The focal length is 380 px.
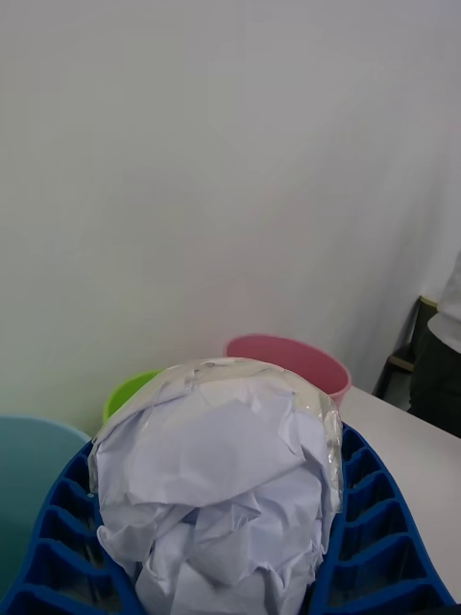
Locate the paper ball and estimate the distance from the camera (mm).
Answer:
(216, 480), 79 mm

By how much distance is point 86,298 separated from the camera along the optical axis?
1.310 feet

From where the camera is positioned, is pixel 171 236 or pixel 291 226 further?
pixel 291 226

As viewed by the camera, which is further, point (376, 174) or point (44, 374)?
point (376, 174)

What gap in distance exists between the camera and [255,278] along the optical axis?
61.7 cm

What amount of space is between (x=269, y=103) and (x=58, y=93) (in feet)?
0.941

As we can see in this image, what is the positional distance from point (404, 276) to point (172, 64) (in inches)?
42.85

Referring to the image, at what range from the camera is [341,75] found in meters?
0.595

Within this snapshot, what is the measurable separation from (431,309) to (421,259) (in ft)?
0.955

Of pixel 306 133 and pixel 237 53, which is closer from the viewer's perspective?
pixel 237 53

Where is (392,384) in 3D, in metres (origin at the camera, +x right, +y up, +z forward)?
(0.676, -0.311, 1.557)

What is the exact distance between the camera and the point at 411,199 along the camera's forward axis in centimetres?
103.2

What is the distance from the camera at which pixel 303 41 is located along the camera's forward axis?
506 millimetres

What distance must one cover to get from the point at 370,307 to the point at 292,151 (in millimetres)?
653

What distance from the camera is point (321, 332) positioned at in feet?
2.924

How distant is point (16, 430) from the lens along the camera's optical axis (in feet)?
0.992

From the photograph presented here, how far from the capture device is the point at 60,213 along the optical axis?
348mm

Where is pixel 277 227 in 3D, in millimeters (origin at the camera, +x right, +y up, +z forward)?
(78, 134, 612)
